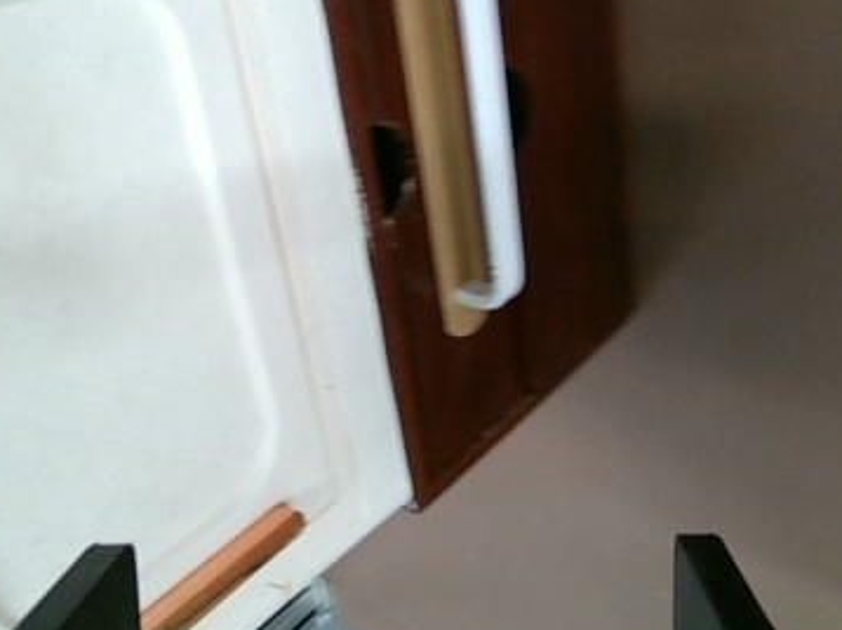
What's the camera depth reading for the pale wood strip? Approx. 39.6 cm.
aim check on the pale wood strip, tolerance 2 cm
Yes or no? No.
